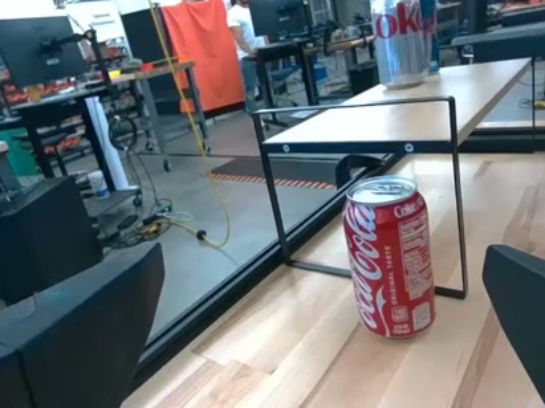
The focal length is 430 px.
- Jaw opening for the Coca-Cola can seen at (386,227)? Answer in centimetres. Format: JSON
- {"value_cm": 5.9}
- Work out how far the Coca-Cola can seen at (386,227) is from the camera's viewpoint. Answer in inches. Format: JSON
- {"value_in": 12.2}
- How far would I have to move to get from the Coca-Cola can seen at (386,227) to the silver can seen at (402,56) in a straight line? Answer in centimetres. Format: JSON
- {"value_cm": 34.8}
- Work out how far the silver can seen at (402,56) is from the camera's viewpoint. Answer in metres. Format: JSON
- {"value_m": 0.577}
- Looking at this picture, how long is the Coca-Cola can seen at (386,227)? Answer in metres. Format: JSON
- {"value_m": 0.129}
